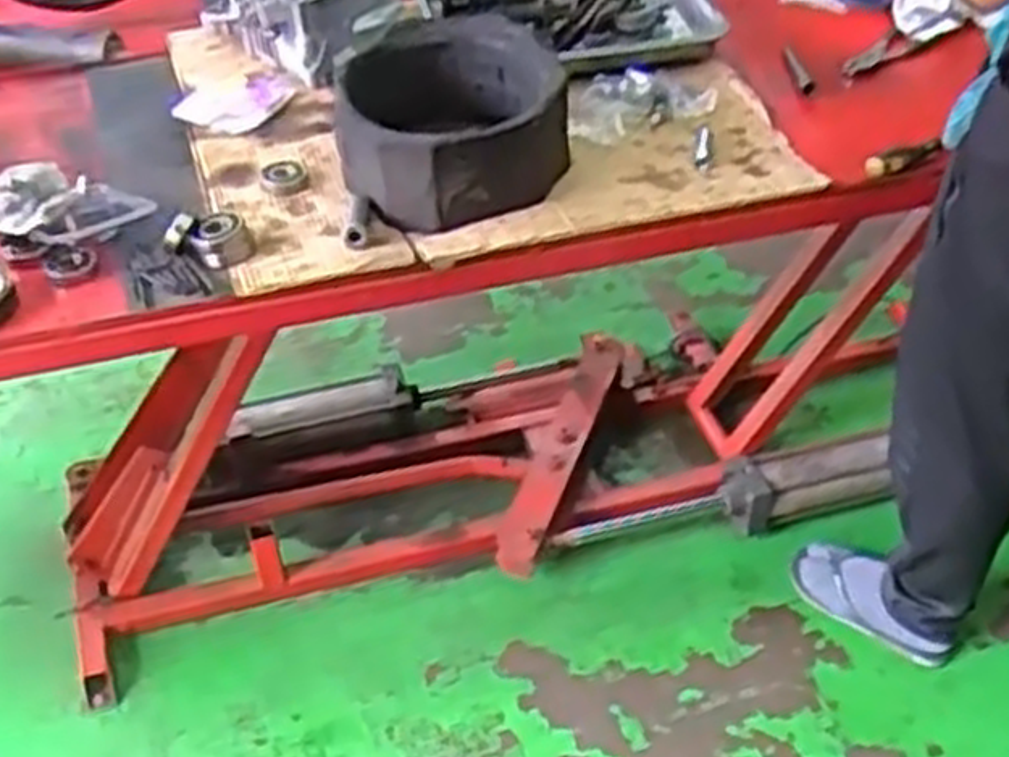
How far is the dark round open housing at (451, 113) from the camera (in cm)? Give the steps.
Endpoints: (334, 126), (568, 126)
True span ~ 28.2 cm
Span in the image = 568 - 334 = 234 px
Focal length ~ 1200 px
Distance = focal length * true span / span in the image = 1200 * 28.2 / 234 = 144.6 cm
